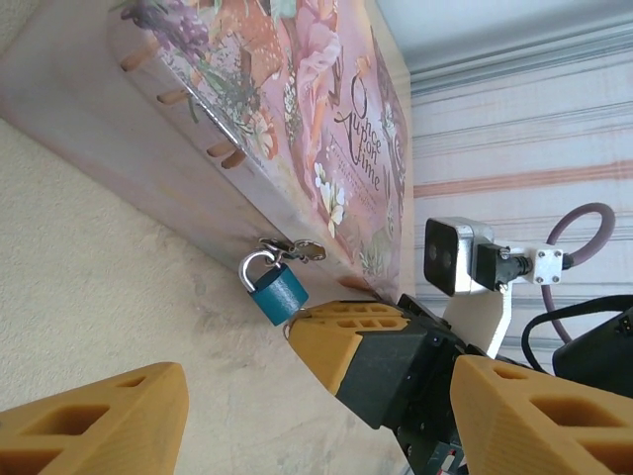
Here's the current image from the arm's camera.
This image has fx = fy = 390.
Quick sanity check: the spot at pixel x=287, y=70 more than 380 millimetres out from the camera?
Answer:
nope
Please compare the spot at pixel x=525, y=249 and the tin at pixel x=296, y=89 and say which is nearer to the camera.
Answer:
tin at pixel x=296, y=89
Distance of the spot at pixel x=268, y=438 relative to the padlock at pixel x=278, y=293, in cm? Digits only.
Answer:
14.5
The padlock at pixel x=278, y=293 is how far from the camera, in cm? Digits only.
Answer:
19.5
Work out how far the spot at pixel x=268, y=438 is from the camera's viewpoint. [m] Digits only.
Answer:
0.278
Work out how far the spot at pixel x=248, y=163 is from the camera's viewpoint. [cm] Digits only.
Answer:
13.7
